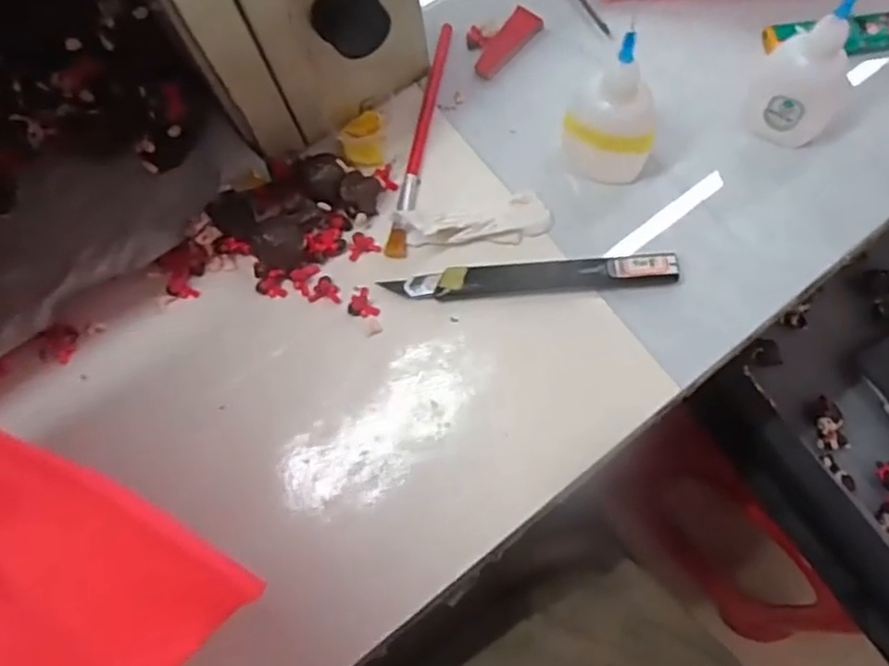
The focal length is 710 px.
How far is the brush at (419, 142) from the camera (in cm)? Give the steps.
Edge pixels: (450, 24), (393, 259)
True size across the line of sight ≈ 13.1 cm
Size in the image = √((450 - 393)² + (259 - 24)²) = 242 px
Distance from the camera = focal length × true size / size in the image = 710 × 13.1 / 242 = 38.4 cm
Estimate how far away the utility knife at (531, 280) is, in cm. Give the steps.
Edge pixels: (386, 289), (679, 268)
True size across the line of sight ≈ 14.6 cm
Size in the image = √((679 - 386)² + (289 - 268)²) = 294 px
Distance from the camera = focal length × true size / size in the image = 710 × 14.6 / 294 = 35.3 cm
